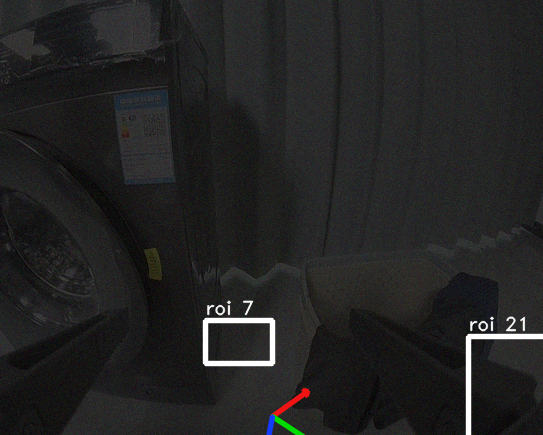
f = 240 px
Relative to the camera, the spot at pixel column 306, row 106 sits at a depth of 79 cm.
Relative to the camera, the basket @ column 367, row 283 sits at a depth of 62 cm.
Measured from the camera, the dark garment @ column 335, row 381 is 36 cm away.
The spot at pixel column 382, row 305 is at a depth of 67 cm.
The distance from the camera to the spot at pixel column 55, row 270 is 41 cm.
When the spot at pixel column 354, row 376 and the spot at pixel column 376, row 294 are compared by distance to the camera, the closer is the spot at pixel column 354, row 376.
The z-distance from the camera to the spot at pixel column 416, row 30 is 69 cm.
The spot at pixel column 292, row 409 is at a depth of 55 cm.
